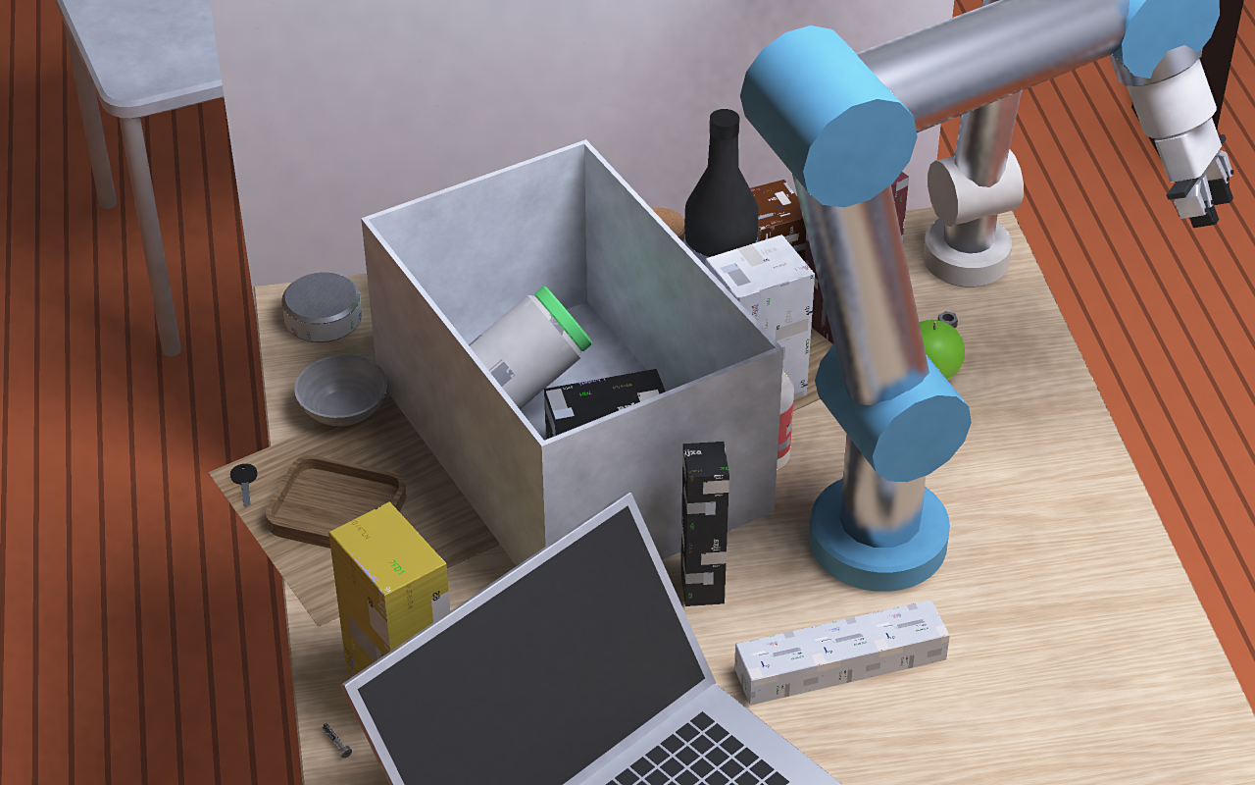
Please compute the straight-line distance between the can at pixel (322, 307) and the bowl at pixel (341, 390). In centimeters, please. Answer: They're about 11 centimeters apart.
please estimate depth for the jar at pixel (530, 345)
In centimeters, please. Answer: Looks like 236 centimeters.
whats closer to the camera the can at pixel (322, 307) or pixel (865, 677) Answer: Pixel (865, 677), it seems.
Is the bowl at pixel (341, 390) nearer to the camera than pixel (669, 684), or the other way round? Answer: I'd say pixel (669, 684).
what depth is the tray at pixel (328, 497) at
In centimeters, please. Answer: Approximately 238 centimeters.
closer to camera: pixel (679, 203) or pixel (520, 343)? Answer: The closer one is pixel (520, 343).
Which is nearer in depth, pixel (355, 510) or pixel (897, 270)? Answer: Pixel (897, 270) sits closer.
